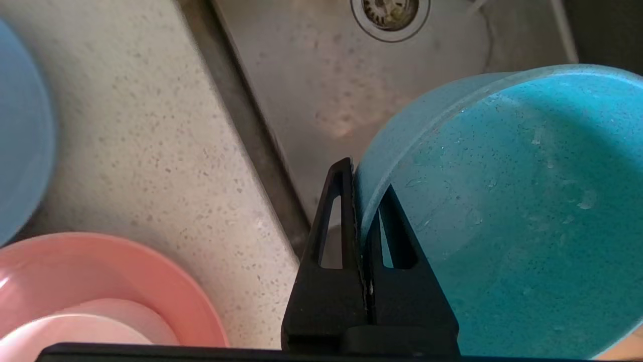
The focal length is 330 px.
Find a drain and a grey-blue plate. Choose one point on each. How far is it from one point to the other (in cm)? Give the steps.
Drain: pixel (392, 19), depth ~ 47.4 cm
Grey-blue plate: pixel (27, 117), depth ~ 21.3 cm
Gap across the image ~ 35.4 cm
Depth gap = 47.4 - 21.3 = 26.1 cm
Straight-line distance = sqrt(gap across the image**2 + depth gap**2) = sqrt(35.4**2 + 26.1**2) = 44.0 cm
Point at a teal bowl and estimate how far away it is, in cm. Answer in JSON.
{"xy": [508, 155], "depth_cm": 16.2}
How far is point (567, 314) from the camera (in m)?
0.154
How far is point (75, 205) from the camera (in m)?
0.233
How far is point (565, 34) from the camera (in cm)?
51.0
